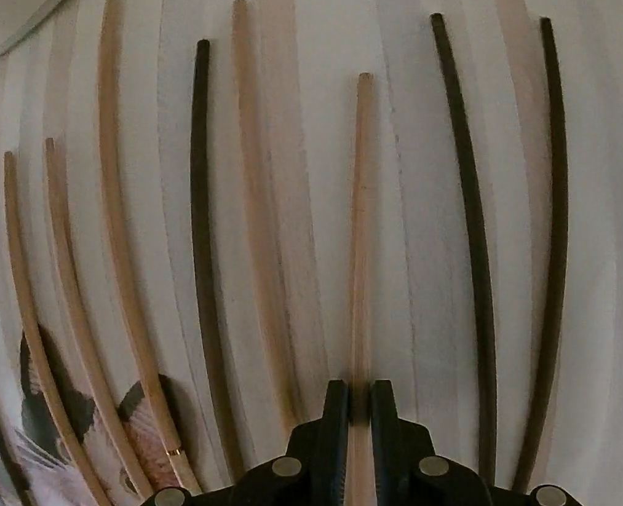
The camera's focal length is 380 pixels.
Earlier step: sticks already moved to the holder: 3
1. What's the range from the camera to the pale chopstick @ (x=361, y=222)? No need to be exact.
11 centimetres
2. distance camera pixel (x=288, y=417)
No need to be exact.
12 centimetres
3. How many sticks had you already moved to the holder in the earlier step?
3 sticks
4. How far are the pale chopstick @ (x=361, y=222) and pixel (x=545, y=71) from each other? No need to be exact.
8 centimetres
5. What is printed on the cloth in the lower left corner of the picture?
A cat's face
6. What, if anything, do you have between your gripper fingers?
A thin, light brown stick is between the gripper fingers.
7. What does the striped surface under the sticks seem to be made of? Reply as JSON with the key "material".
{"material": "fabric"}
